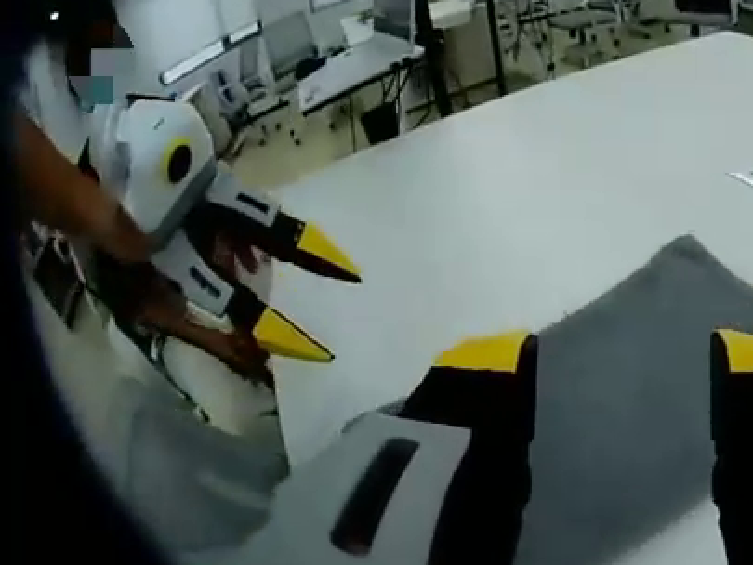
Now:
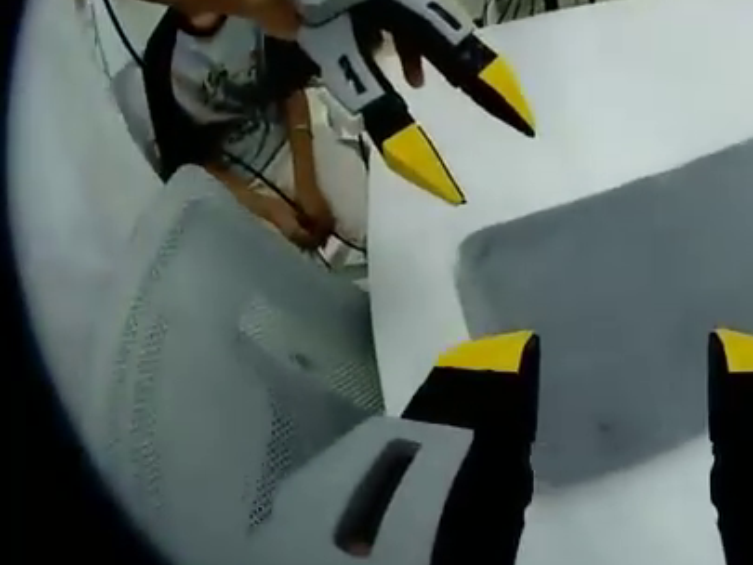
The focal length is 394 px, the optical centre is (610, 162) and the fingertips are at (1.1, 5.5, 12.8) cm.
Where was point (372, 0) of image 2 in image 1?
[195, 209]
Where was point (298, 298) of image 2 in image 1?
[228, 468]
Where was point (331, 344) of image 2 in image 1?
[260, 492]
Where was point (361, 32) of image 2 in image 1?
[197, 241]
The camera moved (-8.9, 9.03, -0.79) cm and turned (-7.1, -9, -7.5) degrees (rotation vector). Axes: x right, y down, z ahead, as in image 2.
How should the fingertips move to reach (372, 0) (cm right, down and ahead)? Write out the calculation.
In image 1: (195, 209)
Lens distortion: too large to triangulate
Estimated depth ≈ 19.4 cm
Right of the camera ≈ -14.6 cm
Down from the camera ≈ -9.9 cm
From the fingertips = (right, down, depth) - fingertips = (-14.6, -9.9, 19.4) - (1.1, 5.5, 12.8) = (-15.7, -15.4, 6.6) cm
Between the fingers? no
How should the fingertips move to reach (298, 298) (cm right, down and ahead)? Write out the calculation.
In image 1: (228, 468)
Lens distortion: too large to triangulate
Estimated depth ≈ 18.0 cm
Right of the camera ≈ -19.9 cm
Down from the camera ≈ 8.7 cm
From the fingertips = (right, down, depth) - fingertips = (-19.9, 8.7, 18.0) - (1.1, 5.5, 12.8) = (-21.0, 3.2, 5.2) cm
Between the fingers? no
